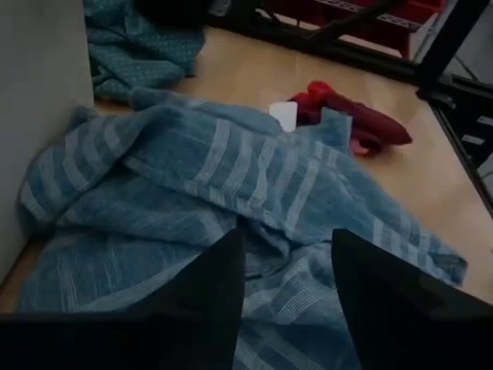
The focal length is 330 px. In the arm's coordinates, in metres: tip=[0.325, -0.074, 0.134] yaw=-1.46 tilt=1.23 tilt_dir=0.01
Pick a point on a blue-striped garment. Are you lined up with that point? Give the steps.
Blue-striped garment: pixel (236, 185)
Going straight down, the gripper lands: below the picture
Gap right in the picture ≈ -0.014 m
Gap up in the picture ≈ 0.060 m
Picture right, in the arm's axes = (cos(yaw), sin(yaw)) = (cos(-1.46), sin(-1.46)) = (0.111, -0.994)
Picture up, in the arm's axes = (-sin(yaw), cos(yaw)) = (0.994, 0.111)
Move = gap right · picture right + gap up · picture up = -0.014 · (0.111, -0.994) + 0.060 · (0.994, 0.111) = (0.058, 0.021) m
Goal = tip + move = (0.325, -0.074) + (0.058, 0.021) = (0.383, -0.053) m
Length of the move = √(0.058² + 0.021²) = 0.062 m
Lined up (within 0.02 m)? 0.062 ≥ 0.02, so no
